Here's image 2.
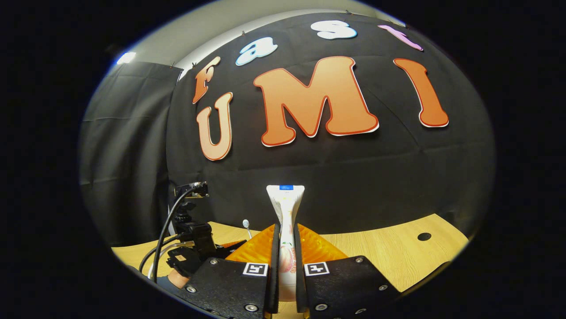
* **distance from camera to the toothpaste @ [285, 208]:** 147mm
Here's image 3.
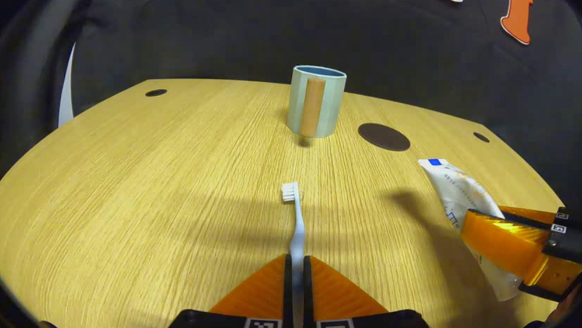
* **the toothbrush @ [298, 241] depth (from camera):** 166mm
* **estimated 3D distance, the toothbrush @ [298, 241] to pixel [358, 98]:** 474mm
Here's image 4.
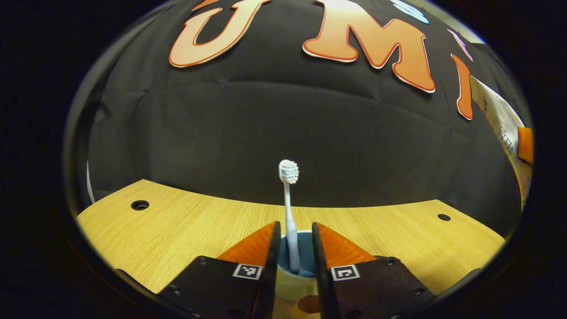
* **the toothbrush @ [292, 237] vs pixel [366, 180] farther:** pixel [366, 180]
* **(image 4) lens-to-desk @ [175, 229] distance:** 230mm
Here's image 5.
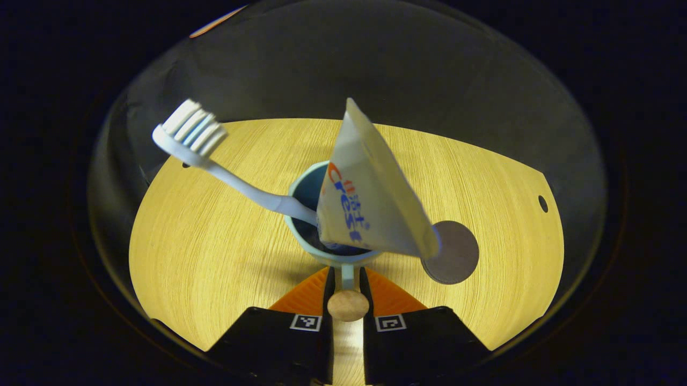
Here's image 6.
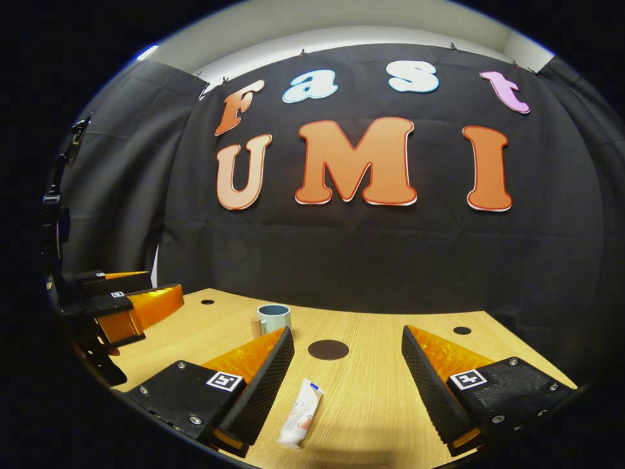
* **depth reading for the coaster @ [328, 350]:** 384mm
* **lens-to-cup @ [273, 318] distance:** 394mm
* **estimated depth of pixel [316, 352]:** 375mm
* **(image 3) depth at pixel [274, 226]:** 195mm
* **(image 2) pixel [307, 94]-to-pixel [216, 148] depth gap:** 195mm
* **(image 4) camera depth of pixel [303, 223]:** 319mm
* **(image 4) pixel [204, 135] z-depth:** 348mm
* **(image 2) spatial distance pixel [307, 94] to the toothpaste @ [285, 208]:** 369mm
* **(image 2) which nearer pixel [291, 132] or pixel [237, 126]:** pixel [291, 132]
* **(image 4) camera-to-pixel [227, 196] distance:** 398mm
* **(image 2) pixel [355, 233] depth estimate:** 380mm
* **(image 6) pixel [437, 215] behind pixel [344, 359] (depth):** 126mm
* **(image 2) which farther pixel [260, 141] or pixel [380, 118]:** pixel [260, 141]
